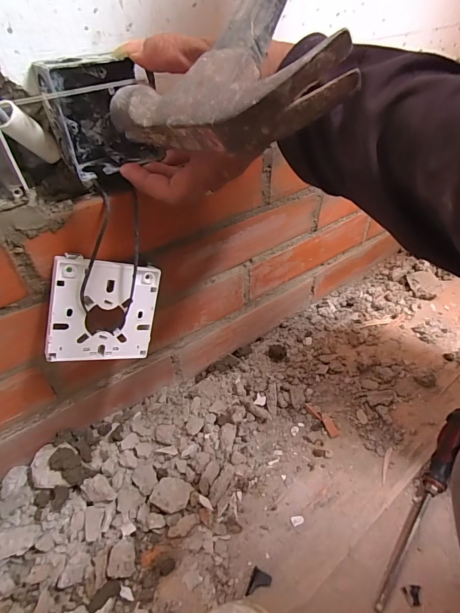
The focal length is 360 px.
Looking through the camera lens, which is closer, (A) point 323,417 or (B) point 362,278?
(A) point 323,417

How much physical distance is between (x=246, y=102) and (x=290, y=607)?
15.24 inches

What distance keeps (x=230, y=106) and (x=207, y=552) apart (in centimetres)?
37.1

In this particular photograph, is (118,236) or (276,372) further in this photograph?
(276,372)

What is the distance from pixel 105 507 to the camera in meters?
0.366

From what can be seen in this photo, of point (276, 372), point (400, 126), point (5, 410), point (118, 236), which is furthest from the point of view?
point (276, 372)

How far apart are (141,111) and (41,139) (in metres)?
0.119

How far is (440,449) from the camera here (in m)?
0.398

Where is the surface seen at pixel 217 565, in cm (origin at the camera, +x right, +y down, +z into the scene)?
(-1.1, 24.0, 33.7)

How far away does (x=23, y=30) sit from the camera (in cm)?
23.9

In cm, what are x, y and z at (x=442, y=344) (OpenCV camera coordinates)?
(31.1, 5.6, 53.2)

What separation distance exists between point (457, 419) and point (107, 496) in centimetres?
38.9

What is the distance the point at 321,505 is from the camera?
37.7 centimetres

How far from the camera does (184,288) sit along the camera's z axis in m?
0.406

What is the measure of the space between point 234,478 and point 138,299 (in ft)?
0.731

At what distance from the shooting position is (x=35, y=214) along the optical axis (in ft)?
0.883

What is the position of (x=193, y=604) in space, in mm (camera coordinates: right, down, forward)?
(-32, 261, 319)

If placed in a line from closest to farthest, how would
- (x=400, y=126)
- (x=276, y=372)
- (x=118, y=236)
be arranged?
(x=400, y=126)
(x=118, y=236)
(x=276, y=372)

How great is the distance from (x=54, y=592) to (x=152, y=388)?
21.4cm

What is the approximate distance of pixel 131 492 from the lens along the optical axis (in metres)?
0.374

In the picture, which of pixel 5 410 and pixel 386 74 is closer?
pixel 386 74

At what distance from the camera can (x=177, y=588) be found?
330mm

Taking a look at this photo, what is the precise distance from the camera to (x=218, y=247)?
1.307 ft
